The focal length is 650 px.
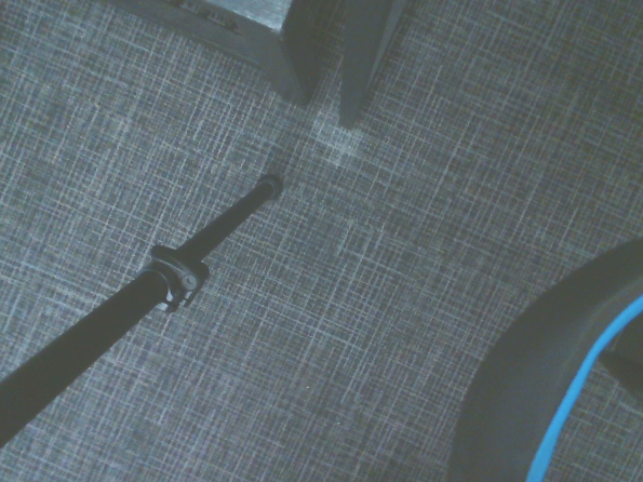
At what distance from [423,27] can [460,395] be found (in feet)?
1.514

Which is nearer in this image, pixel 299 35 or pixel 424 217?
pixel 299 35

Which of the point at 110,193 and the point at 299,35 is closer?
the point at 299,35

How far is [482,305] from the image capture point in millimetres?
825

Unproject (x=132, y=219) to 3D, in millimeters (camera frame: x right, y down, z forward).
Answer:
(-239, -27, 831)

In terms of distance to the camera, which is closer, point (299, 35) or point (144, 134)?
point (299, 35)

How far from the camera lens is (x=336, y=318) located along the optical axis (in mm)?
828

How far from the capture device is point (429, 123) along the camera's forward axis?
0.818 meters

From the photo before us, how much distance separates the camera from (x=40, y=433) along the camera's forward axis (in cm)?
85.6

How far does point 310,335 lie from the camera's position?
0.830 meters

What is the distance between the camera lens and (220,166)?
0.825 meters

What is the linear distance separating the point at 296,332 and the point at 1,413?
55.2cm

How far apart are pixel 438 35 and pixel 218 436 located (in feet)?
1.886

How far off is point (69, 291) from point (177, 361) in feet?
0.539

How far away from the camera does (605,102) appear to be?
80.9 centimetres

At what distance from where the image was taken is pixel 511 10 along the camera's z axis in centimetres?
80.8

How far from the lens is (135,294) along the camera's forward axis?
40.9 cm

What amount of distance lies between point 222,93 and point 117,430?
450mm

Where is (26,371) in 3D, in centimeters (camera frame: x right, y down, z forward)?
(-14.0, 6.2, 31.5)

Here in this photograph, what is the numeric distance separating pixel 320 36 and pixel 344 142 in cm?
13.5

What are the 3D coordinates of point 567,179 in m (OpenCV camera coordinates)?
(0.305, -0.076, 0.816)
